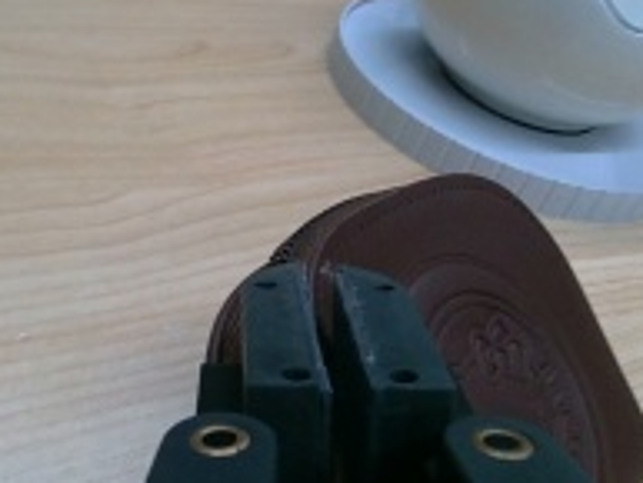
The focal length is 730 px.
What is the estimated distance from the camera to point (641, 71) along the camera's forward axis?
0.271 m

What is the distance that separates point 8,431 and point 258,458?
0.108 meters

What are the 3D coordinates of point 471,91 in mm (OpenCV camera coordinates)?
(61, -61, 311)

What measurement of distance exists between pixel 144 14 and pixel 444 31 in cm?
12.8

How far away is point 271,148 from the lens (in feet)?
0.876

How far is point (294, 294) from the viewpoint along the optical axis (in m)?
0.104

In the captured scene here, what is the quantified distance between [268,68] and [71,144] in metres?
0.107

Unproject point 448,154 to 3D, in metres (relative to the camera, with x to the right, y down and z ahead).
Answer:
(0.047, -0.032, 0.283)

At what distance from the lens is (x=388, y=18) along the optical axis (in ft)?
1.163

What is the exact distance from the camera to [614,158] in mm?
311

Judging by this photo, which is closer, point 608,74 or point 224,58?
point 608,74

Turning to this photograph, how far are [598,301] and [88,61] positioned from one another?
20.5 cm

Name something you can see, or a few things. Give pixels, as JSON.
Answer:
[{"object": "brown leather pouch", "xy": [521, 301]}]

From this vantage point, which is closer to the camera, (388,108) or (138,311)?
(138,311)

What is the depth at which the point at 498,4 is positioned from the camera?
26.5 cm

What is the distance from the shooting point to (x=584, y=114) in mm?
297

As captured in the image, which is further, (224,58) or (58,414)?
(224,58)

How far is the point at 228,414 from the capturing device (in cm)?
7.3
